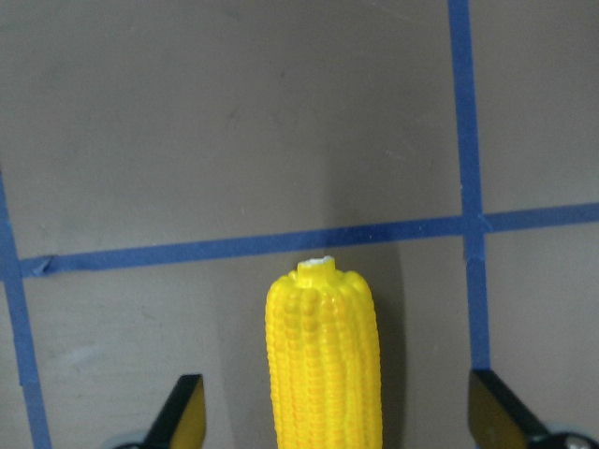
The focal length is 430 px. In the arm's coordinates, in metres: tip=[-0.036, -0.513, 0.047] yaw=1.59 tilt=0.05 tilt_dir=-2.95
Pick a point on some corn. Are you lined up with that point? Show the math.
Corn: pixel (323, 351)
Spot straight below the gripper: (331, 363)
Offset right in the picture ≈ -0.003 m
Offset up in the picture ≈ 0.005 m
Picture right, in the arm's axes = (cos(yaw), sin(yaw)) = (cos(1.59), sin(1.59)) = (-0.019, 1.000)
Picture up, in the arm's axes = (-sin(yaw), cos(yaw)) = (-1.000, -0.019)
Move = offset right · picture right + offset up · picture up = -0.003 · (-0.019, 1.000) + 0.005 · (-1.000, -0.019) = (-0.005, -0.003) m
Goal = tip + move = (-0.036, -0.513) + (-0.005, -0.003) = (-0.041, -0.516) m
Distance to move = √((-0.005)² + (-0.003)²) = 0.006 m
Lined up (within 0.02 m)? 0.006 < 0.02, so yes
